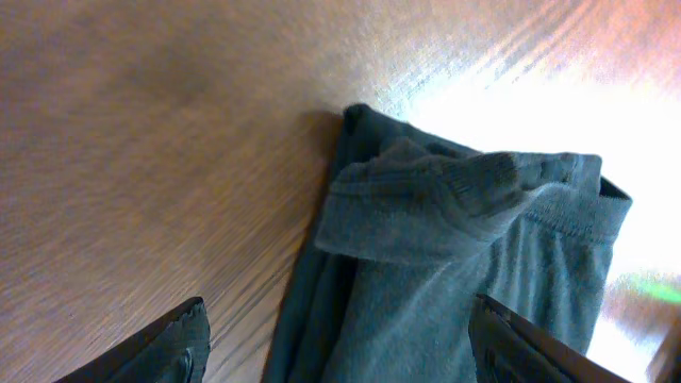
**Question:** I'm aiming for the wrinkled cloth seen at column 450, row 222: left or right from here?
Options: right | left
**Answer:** right

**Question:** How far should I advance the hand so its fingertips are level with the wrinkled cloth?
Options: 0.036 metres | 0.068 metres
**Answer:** 0.036 metres

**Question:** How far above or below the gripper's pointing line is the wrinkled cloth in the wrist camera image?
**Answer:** Up 0.008 metres

